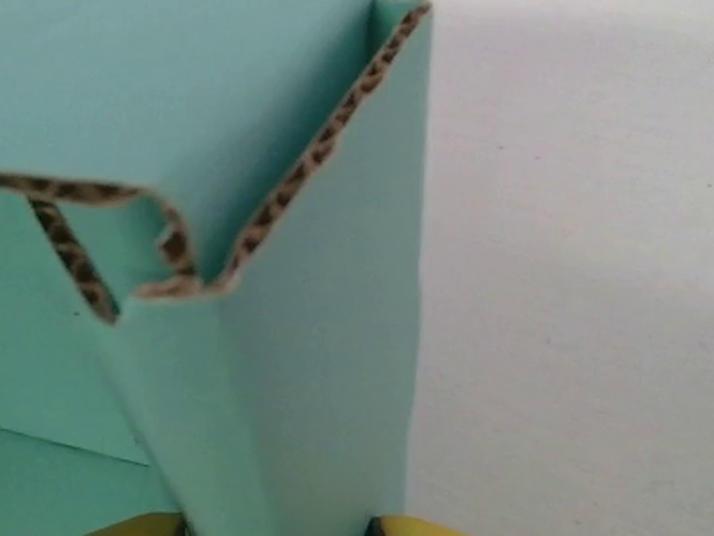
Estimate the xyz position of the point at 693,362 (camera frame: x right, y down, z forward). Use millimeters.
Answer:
(61, 17, 133)

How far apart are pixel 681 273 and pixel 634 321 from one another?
0.042 ft

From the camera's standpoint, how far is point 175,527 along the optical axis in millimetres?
83

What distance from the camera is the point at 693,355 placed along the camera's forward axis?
0.133 meters

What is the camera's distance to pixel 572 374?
13.5 cm

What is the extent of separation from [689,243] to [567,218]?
2.3 centimetres

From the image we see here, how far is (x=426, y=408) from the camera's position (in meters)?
0.137

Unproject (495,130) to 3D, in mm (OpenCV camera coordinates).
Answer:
(29, -29, 154)

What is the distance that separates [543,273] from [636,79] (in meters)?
0.047

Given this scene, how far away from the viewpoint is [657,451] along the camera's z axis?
129mm

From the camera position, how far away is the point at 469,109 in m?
0.157

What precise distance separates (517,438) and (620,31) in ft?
0.295

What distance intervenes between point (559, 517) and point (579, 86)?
88 millimetres

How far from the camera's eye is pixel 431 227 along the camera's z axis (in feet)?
0.489

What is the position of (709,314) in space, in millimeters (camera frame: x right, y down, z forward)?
(64, 9, 135)

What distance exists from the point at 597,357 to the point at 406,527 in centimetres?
6.4

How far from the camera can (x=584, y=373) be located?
0.135 m

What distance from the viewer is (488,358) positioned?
0.454ft
